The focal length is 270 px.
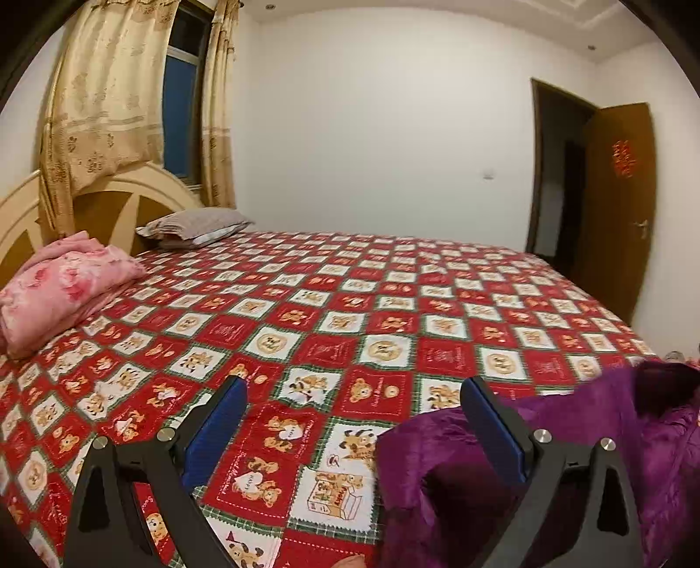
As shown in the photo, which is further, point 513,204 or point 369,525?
point 513,204

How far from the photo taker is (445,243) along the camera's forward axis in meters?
1.23

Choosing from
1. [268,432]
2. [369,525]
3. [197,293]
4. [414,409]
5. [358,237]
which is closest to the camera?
[369,525]

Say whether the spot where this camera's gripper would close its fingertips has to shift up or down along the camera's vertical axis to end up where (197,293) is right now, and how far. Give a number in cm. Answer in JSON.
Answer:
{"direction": "up", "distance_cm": 5.4}

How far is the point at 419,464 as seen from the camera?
20.0cm

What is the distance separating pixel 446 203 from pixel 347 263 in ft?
4.99

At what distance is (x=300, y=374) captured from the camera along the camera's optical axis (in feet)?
1.23

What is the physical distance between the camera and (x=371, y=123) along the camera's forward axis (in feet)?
5.81

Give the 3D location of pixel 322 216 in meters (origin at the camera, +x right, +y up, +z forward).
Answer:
(-0.247, 0.696, 2.122)

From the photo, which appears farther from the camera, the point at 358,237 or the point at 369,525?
the point at 358,237

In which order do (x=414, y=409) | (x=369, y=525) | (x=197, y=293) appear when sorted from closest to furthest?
(x=369, y=525)
(x=414, y=409)
(x=197, y=293)

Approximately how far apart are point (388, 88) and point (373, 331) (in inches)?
82.70

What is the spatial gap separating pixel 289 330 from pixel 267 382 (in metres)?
0.14

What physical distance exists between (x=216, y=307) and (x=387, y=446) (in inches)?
18.07

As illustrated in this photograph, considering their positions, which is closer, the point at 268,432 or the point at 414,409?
the point at 268,432

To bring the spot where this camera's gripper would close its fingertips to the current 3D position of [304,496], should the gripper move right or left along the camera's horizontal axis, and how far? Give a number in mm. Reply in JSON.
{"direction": "left", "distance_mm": 45}

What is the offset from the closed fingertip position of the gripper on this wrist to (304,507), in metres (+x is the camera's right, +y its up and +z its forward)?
(-0.043, -0.152, 0.059)

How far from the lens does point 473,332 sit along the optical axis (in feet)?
1.51

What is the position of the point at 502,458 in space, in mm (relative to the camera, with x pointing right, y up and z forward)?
(48, -50, 66)

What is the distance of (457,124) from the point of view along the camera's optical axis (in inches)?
66.37

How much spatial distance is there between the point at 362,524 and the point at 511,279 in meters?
0.81

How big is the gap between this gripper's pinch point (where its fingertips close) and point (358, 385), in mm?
236

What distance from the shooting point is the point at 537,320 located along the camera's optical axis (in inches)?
20.03

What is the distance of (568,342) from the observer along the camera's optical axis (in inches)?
16.57

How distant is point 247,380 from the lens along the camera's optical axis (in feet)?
1.17

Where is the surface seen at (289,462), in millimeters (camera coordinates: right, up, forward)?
(-65, -165, 236)

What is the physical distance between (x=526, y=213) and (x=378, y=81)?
5.422 feet
